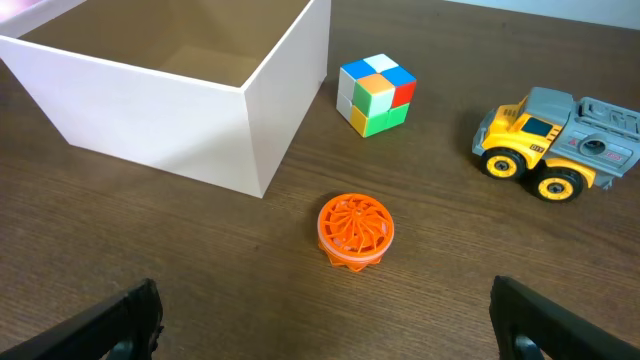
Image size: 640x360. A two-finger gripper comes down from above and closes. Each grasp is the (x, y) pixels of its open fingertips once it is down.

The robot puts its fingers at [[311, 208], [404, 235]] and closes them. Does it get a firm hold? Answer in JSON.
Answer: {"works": true}

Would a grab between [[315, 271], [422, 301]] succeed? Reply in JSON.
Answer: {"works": false, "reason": "slips"}

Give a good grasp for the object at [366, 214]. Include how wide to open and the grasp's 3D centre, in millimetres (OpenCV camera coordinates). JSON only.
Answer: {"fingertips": [[304, 223], [404, 249]], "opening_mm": 74, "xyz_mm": [26, 41, 235]}

